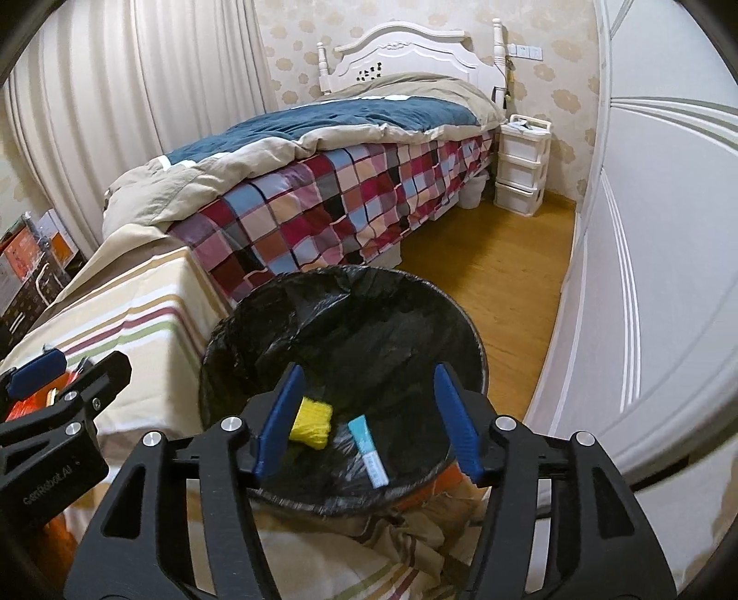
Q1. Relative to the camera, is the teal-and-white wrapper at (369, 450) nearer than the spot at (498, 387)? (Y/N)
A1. Y

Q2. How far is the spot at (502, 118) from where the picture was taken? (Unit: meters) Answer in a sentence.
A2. The camera sees the spot at (502, 118) at a depth of 1.258 m.

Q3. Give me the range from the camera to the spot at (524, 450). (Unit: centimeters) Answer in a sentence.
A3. From where the picture was taken, the spot at (524, 450) is about 5.9 cm away.

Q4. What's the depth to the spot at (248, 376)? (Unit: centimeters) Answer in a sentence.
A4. The range from the camera to the spot at (248, 376) is 29.1 cm.

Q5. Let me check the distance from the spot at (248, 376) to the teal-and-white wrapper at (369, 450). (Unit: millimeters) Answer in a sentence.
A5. Between the spot at (248, 376) and the teal-and-white wrapper at (369, 450), the distance is 158 mm.

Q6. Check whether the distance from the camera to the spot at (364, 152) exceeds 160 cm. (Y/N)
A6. N

